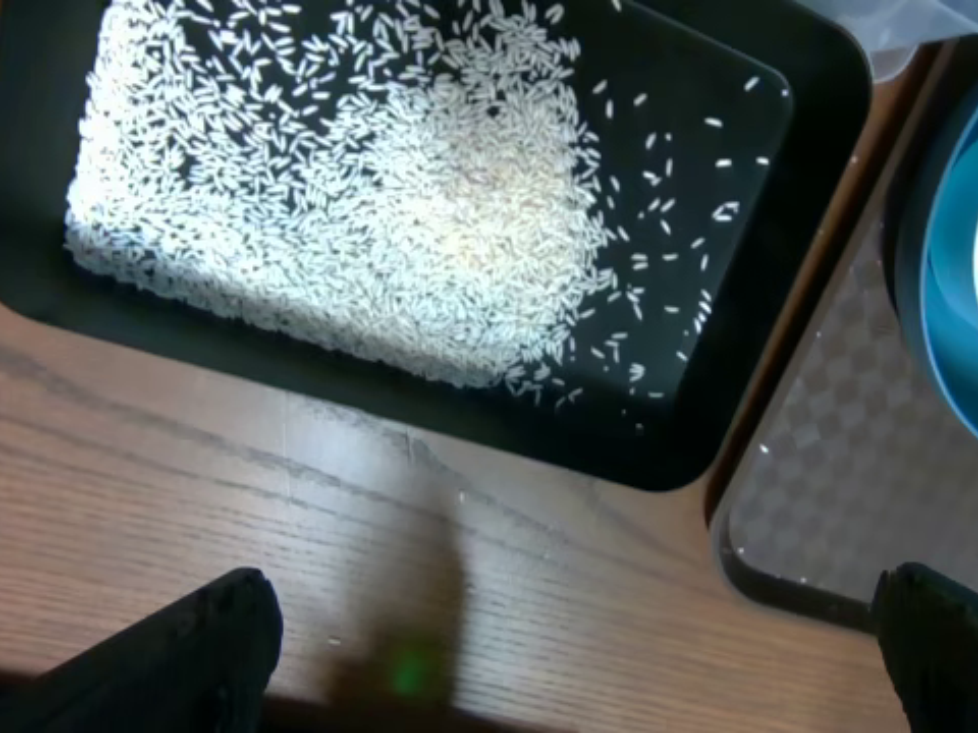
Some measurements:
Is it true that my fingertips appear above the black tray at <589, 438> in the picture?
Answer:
no
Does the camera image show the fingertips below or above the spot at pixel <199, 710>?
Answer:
above
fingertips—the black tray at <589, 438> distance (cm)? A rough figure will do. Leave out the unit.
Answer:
20
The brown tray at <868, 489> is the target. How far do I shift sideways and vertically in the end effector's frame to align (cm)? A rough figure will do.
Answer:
15 right, then 13 down
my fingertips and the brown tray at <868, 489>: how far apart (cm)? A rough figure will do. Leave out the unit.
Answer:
29
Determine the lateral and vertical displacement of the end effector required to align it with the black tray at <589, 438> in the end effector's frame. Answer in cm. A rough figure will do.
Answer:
1 right, then 9 down
